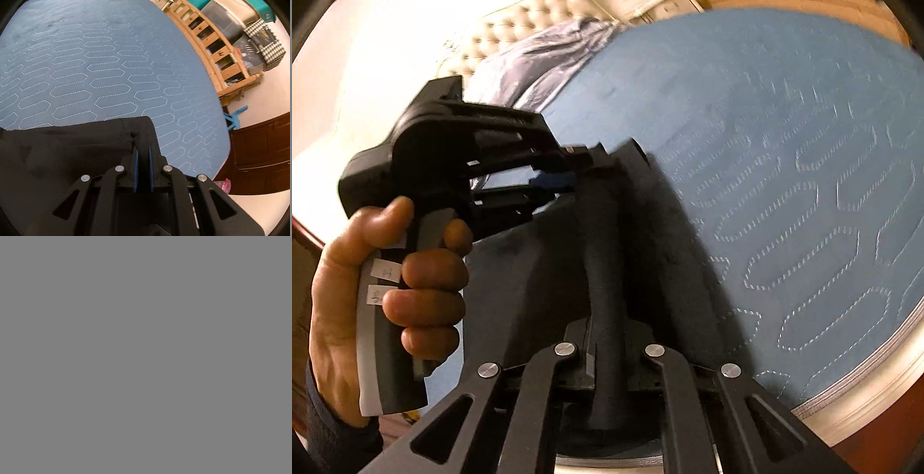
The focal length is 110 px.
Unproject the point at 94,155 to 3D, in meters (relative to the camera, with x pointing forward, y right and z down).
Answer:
(0.122, -0.061, 0.043)

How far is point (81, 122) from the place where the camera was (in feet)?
0.412

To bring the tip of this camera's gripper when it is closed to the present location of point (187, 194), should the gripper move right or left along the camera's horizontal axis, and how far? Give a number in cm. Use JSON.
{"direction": "right", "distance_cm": 2.5}

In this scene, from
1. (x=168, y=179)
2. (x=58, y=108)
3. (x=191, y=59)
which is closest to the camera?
(x=168, y=179)

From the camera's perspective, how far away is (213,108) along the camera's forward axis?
29.3 centimetres

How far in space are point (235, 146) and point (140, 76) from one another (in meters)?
2.023

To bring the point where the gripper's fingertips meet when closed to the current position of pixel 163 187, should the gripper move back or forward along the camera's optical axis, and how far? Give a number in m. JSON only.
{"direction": "back", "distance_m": 0.066}

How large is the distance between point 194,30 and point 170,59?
4.089ft

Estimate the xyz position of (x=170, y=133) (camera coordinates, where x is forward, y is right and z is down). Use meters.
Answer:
(0.186, 0.044, 0.023)

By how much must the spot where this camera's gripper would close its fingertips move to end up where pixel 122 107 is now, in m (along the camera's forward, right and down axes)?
(0.027, -0.031, -0.052)

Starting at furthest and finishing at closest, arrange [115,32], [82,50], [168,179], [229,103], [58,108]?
[229,103], [115,32], [82,50], [58,108], [168,179]

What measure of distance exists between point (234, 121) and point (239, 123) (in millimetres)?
247

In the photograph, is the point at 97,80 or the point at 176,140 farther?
the point at 176,140

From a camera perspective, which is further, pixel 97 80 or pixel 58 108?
pixel 97 80

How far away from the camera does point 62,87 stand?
12.0cm

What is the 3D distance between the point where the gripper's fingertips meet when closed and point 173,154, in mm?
72

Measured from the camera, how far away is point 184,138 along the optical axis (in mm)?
199

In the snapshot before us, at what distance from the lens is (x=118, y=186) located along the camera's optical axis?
6.7 cm

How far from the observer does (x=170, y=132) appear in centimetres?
18.7

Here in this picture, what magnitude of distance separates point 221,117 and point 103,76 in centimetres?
36.1

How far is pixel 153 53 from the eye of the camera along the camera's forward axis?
0.222m

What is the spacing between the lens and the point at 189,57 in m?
0.307

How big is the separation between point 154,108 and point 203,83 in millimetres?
224

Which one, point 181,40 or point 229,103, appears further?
point 229,103

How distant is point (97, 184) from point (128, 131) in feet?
0.303

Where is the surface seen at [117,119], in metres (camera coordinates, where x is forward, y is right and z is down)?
(0.148, -0.037, 0.000)

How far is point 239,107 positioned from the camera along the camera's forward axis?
1.395m
